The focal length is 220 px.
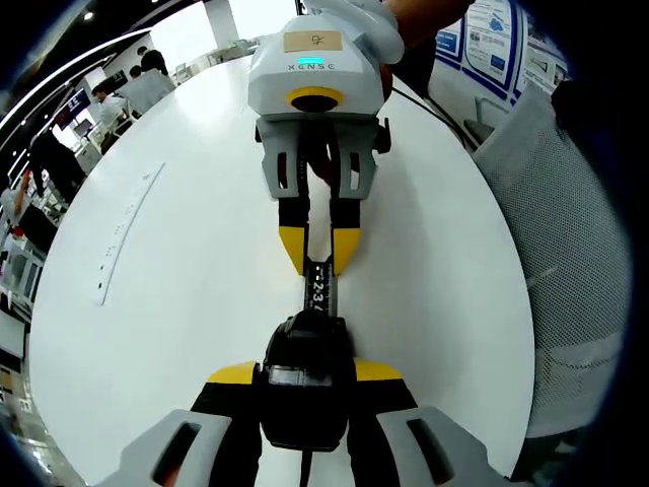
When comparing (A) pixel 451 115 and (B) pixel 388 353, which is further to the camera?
(A) pixel 451 115

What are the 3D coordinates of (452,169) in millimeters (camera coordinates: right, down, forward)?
(207, -128, 252)

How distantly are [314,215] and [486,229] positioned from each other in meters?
0.215

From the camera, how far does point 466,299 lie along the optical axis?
17.0 centimetres

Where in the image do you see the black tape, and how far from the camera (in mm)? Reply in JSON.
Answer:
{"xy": [303, 391], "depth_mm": 79}

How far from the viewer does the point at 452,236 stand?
202 millimetres

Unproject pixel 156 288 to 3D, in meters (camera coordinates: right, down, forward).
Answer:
(-0.186, 0.039, 0.207)

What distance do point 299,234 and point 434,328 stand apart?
5.71 inches

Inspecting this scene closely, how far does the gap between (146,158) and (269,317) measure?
1.644 ft

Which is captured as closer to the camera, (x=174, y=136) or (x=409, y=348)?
(x=409, y=348)

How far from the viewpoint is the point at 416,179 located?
0.804ft

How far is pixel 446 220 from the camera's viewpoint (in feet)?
0.698

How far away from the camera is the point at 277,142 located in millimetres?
143

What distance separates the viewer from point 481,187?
0.235 metres

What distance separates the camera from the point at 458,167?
0.253 meters

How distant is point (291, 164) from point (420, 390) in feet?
0.693

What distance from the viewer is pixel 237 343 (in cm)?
17.4

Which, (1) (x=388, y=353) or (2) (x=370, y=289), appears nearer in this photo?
(1) (x=388, y=353)
